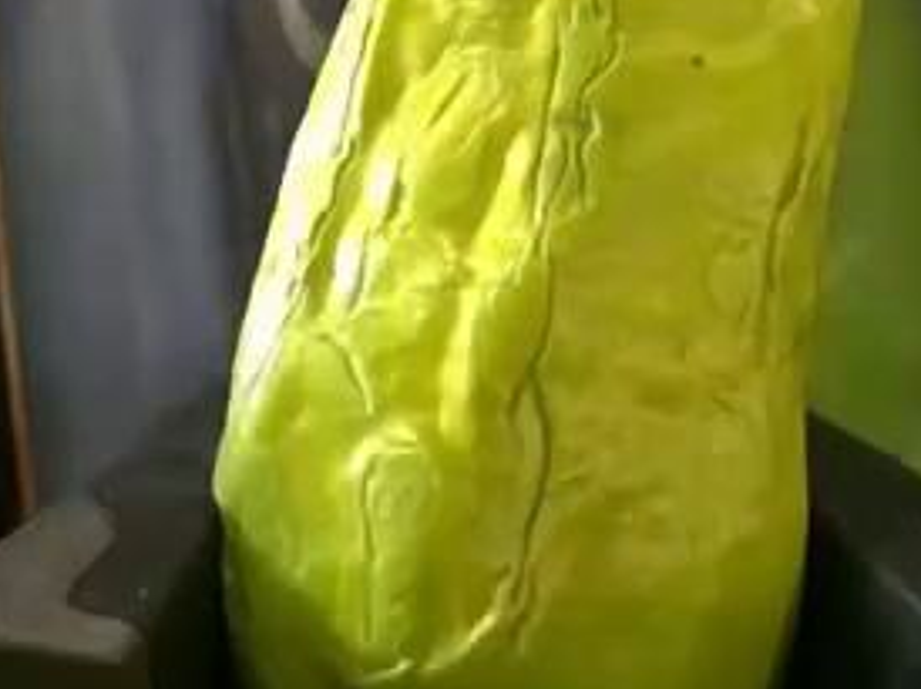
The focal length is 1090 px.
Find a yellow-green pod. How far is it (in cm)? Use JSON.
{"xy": [509, 482], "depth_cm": 6.4}
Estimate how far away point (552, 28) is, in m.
0.070
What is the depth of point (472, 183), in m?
0.069
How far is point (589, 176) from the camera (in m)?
0.068
